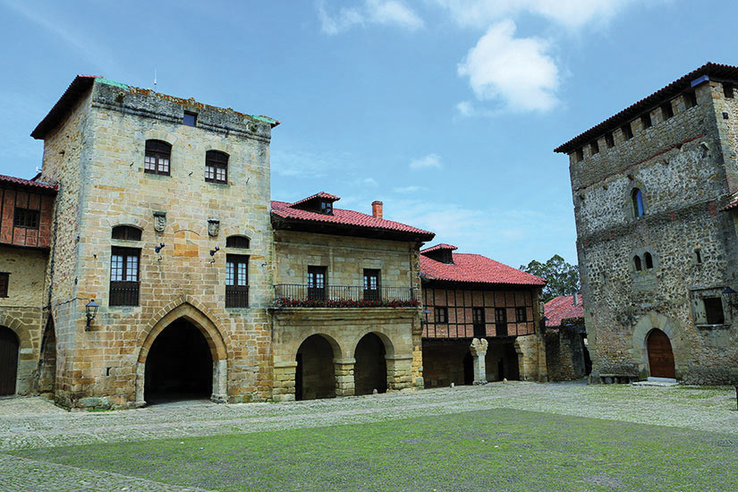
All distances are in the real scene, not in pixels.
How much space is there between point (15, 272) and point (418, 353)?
16360 mm

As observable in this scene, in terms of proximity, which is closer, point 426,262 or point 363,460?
point 363,460

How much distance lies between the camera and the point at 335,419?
14531 millimetres

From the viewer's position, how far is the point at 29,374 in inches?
748

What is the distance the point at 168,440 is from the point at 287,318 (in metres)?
9.17

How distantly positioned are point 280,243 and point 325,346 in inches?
238

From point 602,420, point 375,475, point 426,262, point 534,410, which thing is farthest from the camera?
point 426,262

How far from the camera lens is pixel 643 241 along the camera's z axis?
22.3 m

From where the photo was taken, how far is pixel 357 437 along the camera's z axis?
11219mm

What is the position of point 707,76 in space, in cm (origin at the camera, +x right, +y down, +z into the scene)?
(1278, -641, 1944)

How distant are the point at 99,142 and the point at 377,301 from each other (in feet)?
39.6

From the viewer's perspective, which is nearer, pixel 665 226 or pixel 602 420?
pixel 602 420

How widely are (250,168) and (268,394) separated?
8846mm

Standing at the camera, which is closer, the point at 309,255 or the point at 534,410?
the point at 534,410

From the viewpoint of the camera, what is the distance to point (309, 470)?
26.8 ft

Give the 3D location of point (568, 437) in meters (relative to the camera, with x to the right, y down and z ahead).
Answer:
(4.13, 3.98, 10.66)

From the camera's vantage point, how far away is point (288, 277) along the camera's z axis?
20.8m

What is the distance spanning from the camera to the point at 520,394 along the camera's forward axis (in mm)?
20578

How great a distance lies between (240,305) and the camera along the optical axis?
1952cm

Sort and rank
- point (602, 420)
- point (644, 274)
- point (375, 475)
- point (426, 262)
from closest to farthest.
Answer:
point (375, 475) → point (602, 420) → point (644, 274) → point (426, 262)

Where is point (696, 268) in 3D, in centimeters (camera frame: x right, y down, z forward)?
(1278, 89, 2008)

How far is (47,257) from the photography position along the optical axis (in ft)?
64.4

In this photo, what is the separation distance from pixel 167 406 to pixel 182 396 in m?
3.29
